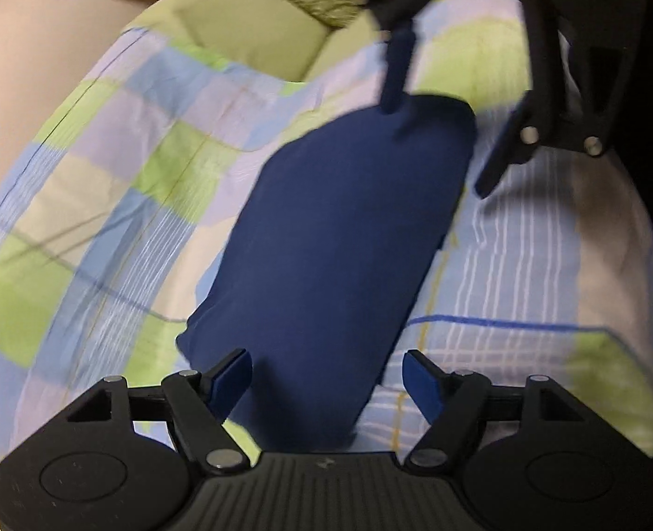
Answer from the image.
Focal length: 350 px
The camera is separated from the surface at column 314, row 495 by 2.0 in.
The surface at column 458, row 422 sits 2.8 in from the camera.
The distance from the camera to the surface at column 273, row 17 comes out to 28.9 in.
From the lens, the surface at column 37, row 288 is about 15.0 in away.
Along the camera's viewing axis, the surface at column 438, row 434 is 2.6 in out.
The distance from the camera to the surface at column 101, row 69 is 19.2 in.
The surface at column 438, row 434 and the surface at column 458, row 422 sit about 0.3 in from each other.
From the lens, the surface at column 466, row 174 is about 7.9 in away.
